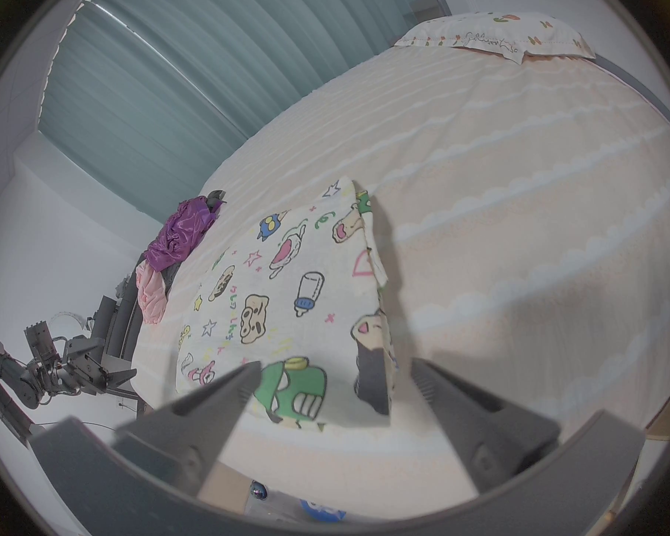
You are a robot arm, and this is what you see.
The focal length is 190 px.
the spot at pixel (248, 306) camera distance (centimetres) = 17.6
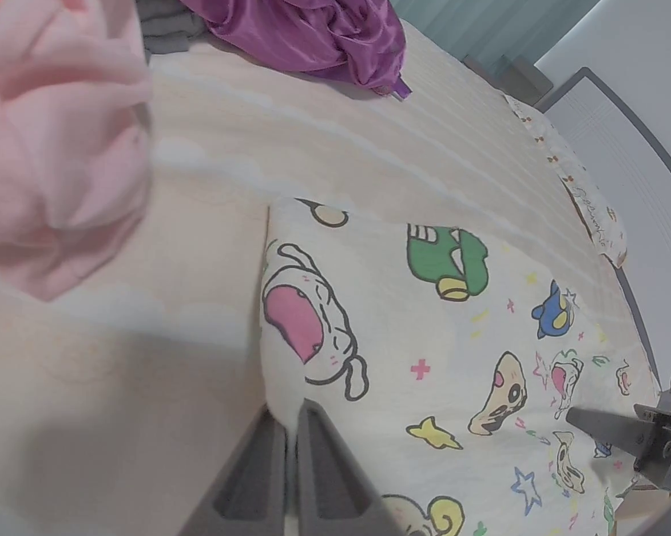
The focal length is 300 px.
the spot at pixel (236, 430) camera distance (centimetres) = 8.6
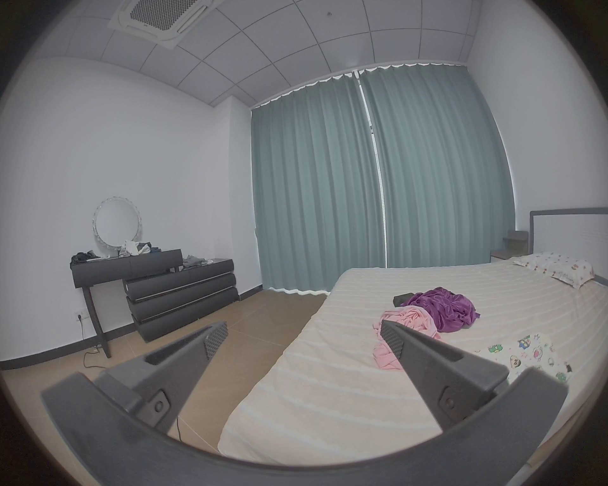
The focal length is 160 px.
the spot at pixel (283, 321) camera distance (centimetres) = 143.3
